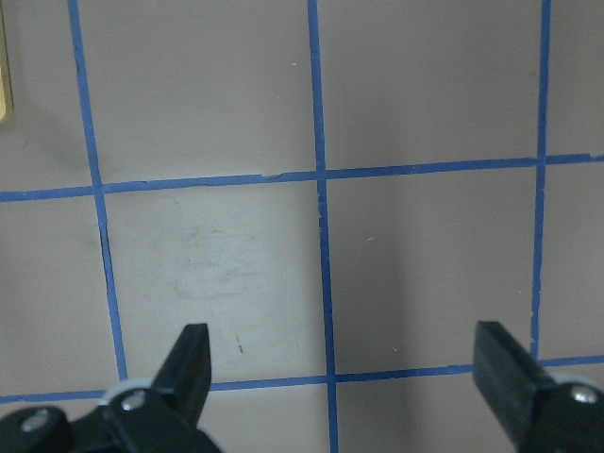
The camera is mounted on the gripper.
The depth at the point at (228,102) is 46 centimeters.
The depth at the point at (269,284) is 49 centimeters.
The estimated distance from the point at (228,102) to the point at (104,420) is 40 centimeters.
The range from the camera to the point at (369,192) is 48 centimeters.
The image puts the point at (585,222) at a depth of 49 centimeters.
The depth of the point at (442,142) is 47 centimeters.
Comparing the point at (234,358) with the point at (104,420), the nearer to the camera is the point at (104,420).
Straight-line distance, the point at (369,192) to the point at (234,358): 24 centimeters.
